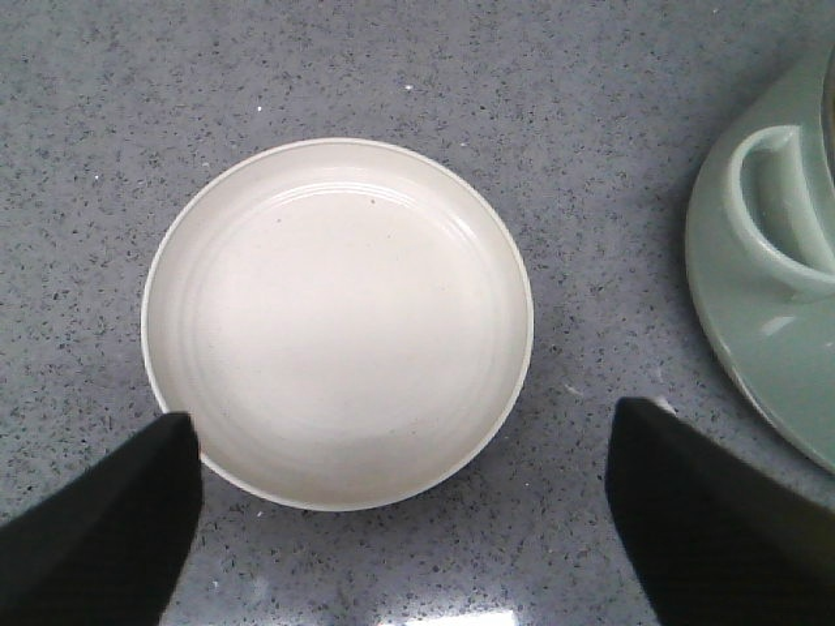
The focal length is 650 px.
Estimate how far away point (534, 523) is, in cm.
32.8
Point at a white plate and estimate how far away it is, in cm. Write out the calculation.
Pixel: (337, 307)
Endpoints: (220, 175), (455, 470)
Size in pixels = √((455 - 220)² + (470 - 175)²) = 377 px
Physical size ≈ 19.7 cm
Distance = focal length × physical size / size in pixels = 650 × 19.7 / 377 = 34.0 cm
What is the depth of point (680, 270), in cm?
38.5
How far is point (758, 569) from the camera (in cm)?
7.6
